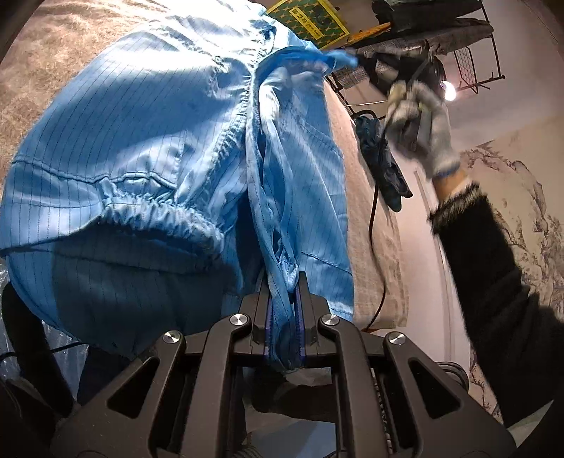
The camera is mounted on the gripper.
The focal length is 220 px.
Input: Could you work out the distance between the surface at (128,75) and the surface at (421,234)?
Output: about 1.449 metres
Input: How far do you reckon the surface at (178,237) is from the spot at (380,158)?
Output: about 0.599 metres
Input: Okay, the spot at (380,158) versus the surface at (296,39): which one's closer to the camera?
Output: the surface at (296,39)
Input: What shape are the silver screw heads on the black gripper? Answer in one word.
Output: Round
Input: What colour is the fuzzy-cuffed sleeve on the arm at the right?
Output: The sleeve is black.
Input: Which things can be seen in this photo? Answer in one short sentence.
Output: A black gripper, a blue striped garment, a gloved hand, a dark cable and a beige surface are in view.
